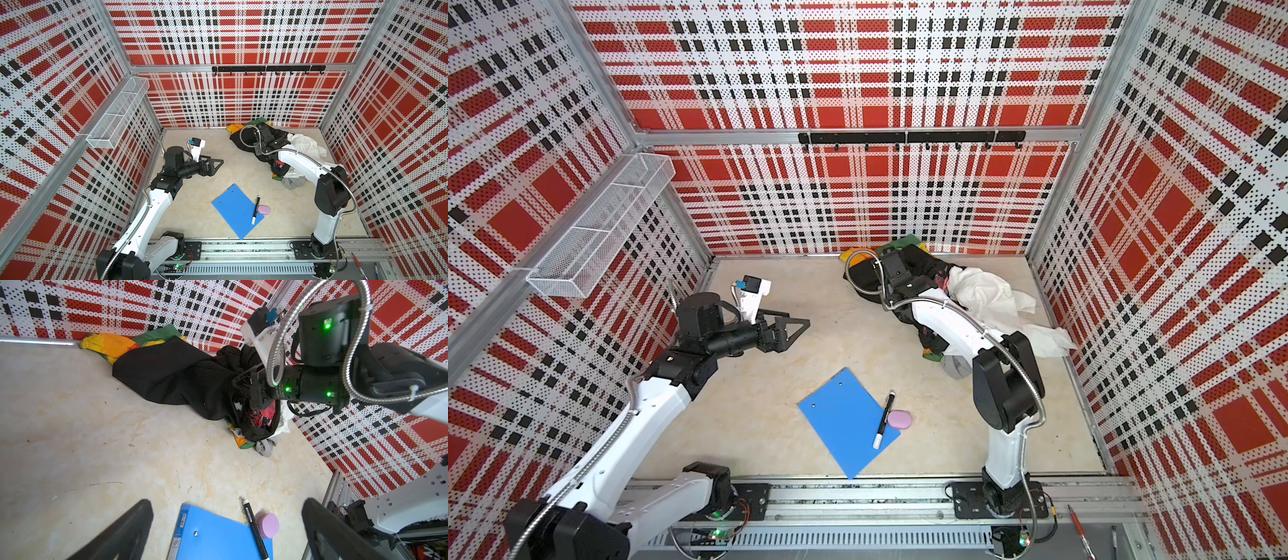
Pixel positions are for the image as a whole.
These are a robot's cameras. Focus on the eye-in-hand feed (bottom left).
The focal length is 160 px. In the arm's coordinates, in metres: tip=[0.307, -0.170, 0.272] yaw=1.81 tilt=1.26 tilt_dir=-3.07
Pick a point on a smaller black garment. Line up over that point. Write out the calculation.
Smaller black garment: pixel (256, 425)
Going straight down, the gripper lands at: (154, 553)
Error right in the image ≈ 0.179 m
Error up in the image ≈ 0.255 m
Image right, in the arm's axes = (cos(yaw), sin(yaw)) = (cos(1.81), sin(1.81)) = (-0.237, 0.972)
Image up, in the arm's axes = (-sin(yaw), cos(yaw)) = (-0.972, -0.237)
Move = error right × image right + error up × image up = 0.179 × (-0.237, 0.972) + 0.255 × (-0.972, -0.237) = (-0.290, 0.114) m
Target = tip + move = (0.307, -0.170) + (-0.290, 0.114) = (0.017, -0.056) m
Distance to move = √((-0.290)² + 0.114²) = 0.312 m
Lined up to begin with (within 0.02 m)? 0.312 ≥ 0.02, so no
